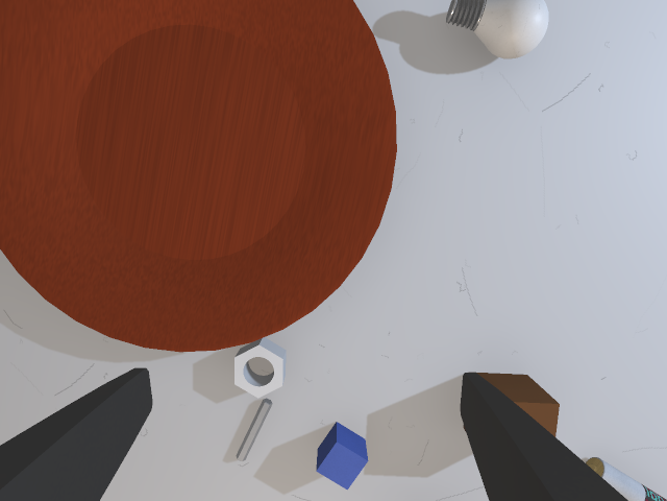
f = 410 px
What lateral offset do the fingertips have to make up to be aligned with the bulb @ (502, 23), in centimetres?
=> 8 centimetres right
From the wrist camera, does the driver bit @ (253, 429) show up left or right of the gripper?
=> Left
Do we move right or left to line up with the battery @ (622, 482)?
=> Right
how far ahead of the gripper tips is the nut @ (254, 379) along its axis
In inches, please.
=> 4 inches
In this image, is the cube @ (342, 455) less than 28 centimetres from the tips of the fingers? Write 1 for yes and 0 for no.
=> 1
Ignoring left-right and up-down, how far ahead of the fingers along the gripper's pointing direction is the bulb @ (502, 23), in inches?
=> 5 inches
